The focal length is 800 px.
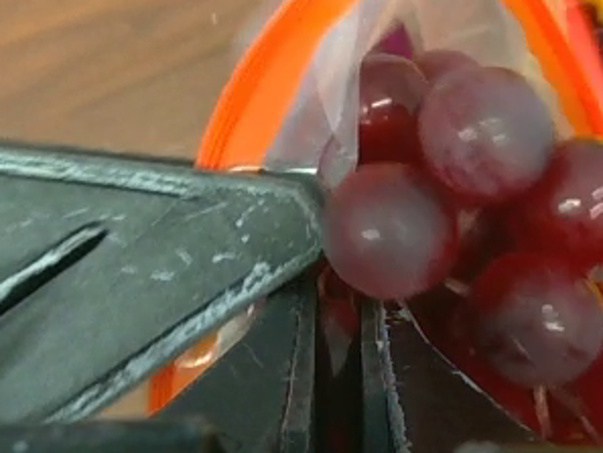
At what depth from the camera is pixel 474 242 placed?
133 millimetres

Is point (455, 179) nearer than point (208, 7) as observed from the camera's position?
Yes

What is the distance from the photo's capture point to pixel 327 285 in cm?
13.1

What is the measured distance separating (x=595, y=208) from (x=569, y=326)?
0.019 metres

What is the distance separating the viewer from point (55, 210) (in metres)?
0.131

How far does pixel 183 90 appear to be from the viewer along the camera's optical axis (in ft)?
1.296

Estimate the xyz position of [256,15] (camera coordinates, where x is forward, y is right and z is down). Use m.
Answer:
(0.391, -0.022, -0.104)

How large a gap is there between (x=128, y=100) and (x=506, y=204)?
0.989 ft

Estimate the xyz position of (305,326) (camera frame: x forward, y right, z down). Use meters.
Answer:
(0.115, 0.001, 0.014)

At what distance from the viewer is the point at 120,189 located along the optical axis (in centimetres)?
13.0

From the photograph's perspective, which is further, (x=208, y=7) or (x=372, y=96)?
(x=208, y=7)

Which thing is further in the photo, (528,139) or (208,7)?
(208,7)

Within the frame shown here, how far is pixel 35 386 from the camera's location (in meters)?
0.133

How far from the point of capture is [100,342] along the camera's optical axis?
0.433ft

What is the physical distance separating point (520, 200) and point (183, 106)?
290 millimetres

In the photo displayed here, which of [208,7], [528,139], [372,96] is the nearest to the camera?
[528,139]

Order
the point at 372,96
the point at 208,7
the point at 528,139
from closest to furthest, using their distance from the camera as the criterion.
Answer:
the point at 528,139 → the point at 372,96 → the point at 208,7

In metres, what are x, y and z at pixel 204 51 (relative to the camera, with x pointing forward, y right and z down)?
(0.395, -0.048, -0.086)

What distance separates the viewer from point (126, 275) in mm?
131

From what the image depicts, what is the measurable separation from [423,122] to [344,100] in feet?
0.063

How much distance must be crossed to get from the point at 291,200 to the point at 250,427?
2.15 inches

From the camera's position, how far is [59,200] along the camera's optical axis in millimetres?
131
